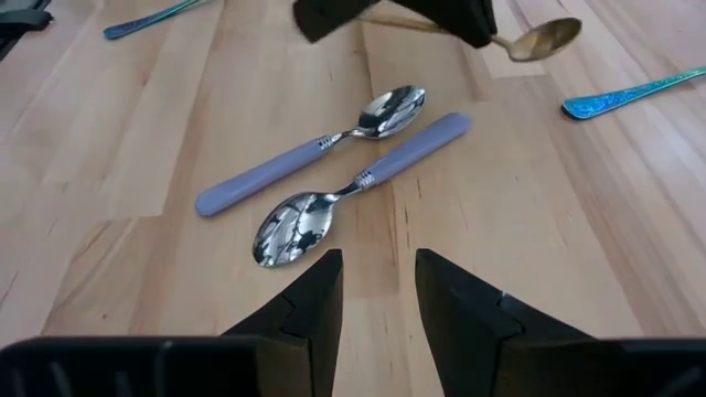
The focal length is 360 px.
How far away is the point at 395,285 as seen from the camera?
0.188m

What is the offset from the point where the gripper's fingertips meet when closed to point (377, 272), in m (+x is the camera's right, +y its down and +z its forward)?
(0.004, 0.020, 0.084)

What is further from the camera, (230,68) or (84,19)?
(84,19)

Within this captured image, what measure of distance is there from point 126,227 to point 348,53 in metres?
0.215

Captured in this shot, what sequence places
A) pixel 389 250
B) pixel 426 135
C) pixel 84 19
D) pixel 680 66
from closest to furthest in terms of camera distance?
pixel 389 250 → pixel 426 135 → pixel 680 66 → pixel 84 19

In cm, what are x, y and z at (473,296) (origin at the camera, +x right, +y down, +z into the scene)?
(2.6, 2.0, 7.4)

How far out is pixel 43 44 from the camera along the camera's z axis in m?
0.343

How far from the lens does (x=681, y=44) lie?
0.941ft

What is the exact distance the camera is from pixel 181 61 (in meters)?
0.314

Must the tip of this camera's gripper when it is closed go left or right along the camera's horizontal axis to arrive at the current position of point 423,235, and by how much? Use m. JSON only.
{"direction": "right", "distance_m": 0.031}

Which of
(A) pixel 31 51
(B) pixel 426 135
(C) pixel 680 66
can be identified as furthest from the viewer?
(A) pixel 31 51

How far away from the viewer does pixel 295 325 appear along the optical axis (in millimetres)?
61

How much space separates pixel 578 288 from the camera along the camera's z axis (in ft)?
0.595

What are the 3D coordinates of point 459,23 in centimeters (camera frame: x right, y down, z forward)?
(6.6, -10.7, 21.5)

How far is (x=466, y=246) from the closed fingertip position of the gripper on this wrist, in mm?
104

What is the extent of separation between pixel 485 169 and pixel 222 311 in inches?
6.96

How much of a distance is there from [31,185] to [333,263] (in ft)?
0.857

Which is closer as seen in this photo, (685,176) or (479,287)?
(479,287)

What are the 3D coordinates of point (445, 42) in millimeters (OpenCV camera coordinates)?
(82, -136, 307)

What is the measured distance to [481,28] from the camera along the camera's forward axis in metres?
0.215

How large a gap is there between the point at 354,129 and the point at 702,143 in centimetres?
22.6

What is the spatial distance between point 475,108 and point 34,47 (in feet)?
1.351

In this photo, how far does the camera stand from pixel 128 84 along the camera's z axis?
0.985 feet

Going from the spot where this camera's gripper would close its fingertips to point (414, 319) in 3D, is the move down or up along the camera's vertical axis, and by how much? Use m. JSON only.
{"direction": "down", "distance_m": 0.041}

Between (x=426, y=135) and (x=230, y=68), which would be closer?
(x=426, y=135)

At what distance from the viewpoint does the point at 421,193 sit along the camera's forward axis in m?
0.220

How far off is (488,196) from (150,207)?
210mm
